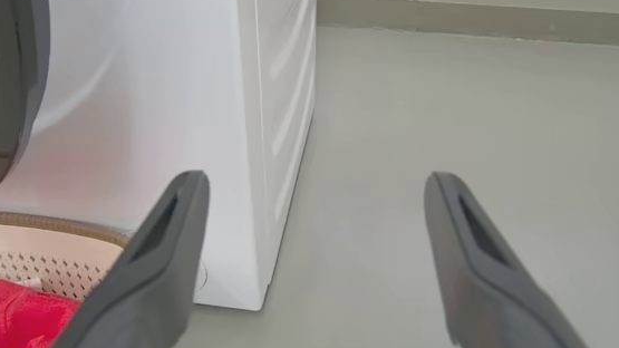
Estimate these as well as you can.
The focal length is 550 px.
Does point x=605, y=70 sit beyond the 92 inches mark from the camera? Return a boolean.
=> false
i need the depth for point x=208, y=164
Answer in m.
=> That's 0.488 meters.
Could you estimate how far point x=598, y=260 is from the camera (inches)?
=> The depth is 28.6 inches.
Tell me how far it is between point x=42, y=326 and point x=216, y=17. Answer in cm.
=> They're about 31.0 centimeters apart.
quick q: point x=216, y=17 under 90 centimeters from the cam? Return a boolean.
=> true
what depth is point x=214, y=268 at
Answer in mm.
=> I'd estimate 583 millimeters.
